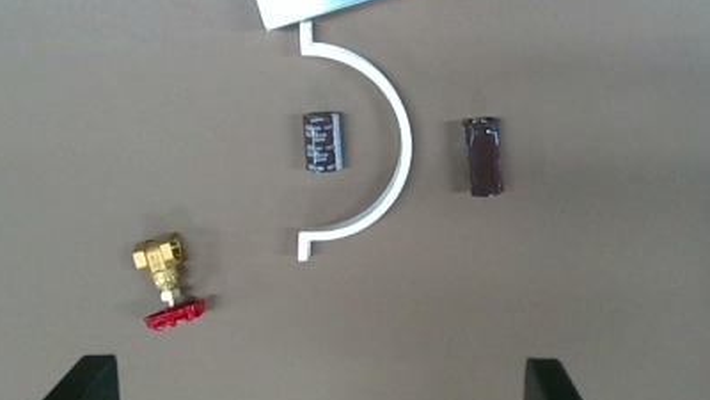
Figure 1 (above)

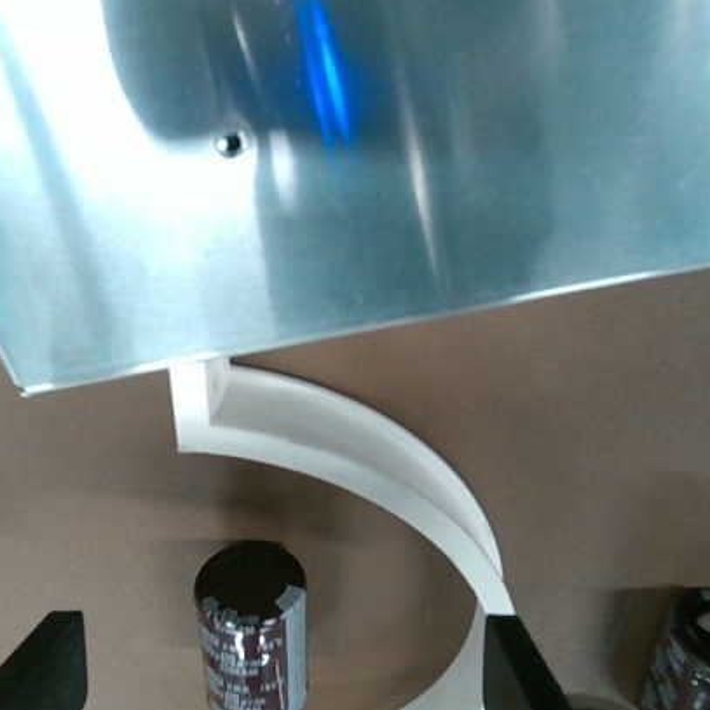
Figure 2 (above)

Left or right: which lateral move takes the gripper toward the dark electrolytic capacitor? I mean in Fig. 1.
right
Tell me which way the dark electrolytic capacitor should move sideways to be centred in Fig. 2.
right
